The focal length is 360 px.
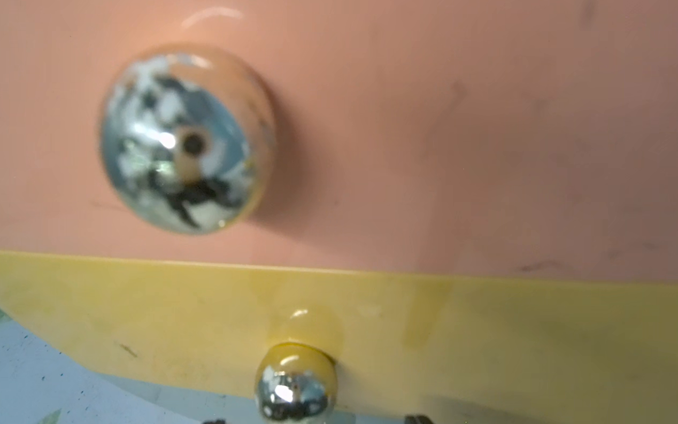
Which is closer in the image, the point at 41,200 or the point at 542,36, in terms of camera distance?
the point at 542,36

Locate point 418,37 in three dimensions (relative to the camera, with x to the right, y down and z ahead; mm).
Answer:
(9, -19, 45)

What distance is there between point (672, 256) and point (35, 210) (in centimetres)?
11.2

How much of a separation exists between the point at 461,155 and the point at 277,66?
0.091 ft

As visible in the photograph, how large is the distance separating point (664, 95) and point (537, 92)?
0.014 m

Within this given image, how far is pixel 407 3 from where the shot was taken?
0.043m

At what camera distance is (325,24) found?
4.5cm

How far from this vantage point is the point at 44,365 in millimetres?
254

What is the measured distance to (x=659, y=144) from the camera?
50 millimetres

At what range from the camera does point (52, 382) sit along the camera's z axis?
0.245 meters

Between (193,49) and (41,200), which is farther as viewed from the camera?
(41,200)

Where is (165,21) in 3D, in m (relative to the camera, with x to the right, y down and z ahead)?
(-0.023, -0.023, 0.046)

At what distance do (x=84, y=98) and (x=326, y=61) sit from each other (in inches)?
1.50

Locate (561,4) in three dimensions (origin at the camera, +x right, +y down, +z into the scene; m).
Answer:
(0.024, -0.021, 0.043)

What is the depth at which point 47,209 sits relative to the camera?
0.067m

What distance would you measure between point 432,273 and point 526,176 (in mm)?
23

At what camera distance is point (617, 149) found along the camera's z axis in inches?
1.98

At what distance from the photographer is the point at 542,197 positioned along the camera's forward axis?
55 mm

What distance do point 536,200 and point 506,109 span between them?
0.014 m

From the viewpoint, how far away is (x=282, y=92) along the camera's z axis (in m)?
0.050
